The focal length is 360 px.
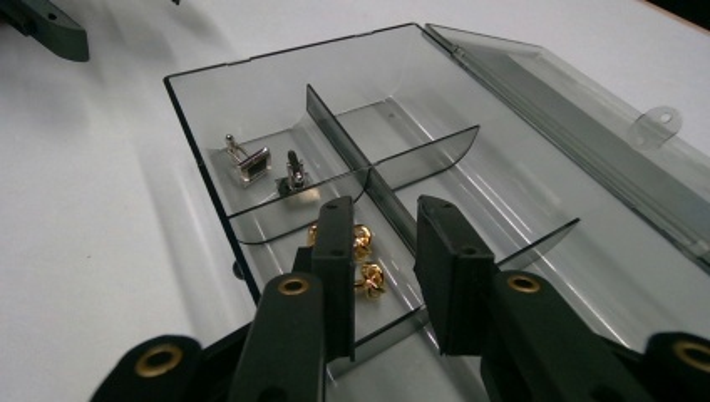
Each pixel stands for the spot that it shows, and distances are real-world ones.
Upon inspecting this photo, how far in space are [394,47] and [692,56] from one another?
0.259 m

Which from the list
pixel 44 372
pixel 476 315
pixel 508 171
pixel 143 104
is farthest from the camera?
pixel 143 104

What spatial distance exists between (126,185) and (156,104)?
0.057 meters

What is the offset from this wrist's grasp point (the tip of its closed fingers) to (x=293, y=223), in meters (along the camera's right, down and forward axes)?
(-0.034, 0.001, 0.038)

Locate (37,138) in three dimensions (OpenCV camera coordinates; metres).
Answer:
(-0.154, -0.031, 0.176)

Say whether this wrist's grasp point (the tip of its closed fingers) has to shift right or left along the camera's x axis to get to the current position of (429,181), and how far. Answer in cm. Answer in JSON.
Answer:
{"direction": "right", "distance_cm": 2.8}

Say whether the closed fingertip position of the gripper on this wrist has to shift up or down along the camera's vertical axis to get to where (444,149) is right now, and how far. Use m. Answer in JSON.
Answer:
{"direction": "up", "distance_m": 0.032}

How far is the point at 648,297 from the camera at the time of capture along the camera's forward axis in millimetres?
124

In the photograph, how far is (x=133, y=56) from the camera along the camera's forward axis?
0.730 feet

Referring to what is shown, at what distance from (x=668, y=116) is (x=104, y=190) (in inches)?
12.48

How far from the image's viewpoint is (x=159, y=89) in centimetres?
20.6

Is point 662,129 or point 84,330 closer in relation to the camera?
point 84,330

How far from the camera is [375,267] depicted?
0.447 ft

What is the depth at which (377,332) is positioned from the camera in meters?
0.106

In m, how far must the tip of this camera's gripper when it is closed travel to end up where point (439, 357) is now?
0.052

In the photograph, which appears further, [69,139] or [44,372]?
[69,139]

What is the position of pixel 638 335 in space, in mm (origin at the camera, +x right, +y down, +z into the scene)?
(104, 49, 131)

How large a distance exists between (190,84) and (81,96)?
9.8 centimetres

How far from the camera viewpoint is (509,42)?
0.885ft

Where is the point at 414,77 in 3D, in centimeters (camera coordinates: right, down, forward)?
(3.3, -6.8, 19.7)

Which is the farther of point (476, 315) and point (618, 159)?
point (618, 159)

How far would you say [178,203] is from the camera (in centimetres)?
16.0

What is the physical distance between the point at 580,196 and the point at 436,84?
0.087m

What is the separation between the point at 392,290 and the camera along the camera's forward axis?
0.140m

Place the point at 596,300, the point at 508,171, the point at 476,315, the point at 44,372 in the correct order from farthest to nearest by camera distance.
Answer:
1. the point at 508,171
2. the point at 596,300
3. the point at 44,372
4. the point at 476,315

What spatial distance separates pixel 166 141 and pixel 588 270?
19.9 centimetres

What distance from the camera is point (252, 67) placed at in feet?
0.505
